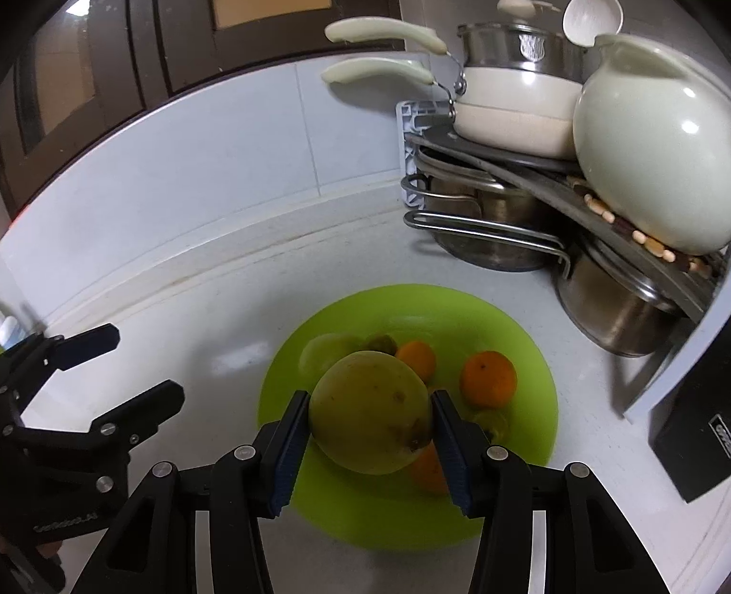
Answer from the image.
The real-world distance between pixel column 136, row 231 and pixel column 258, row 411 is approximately 33.3 cm.
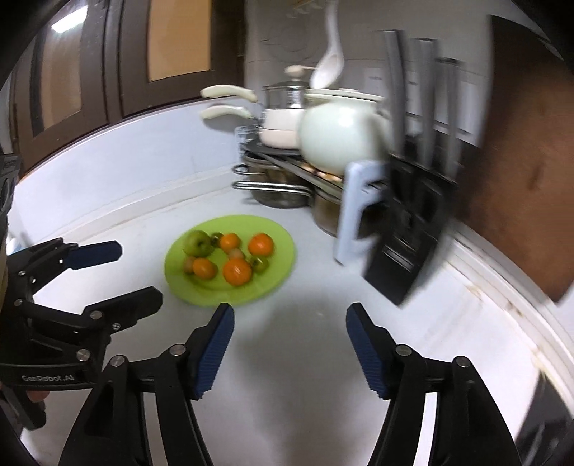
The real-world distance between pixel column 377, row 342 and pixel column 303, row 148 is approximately 31.2 cm.
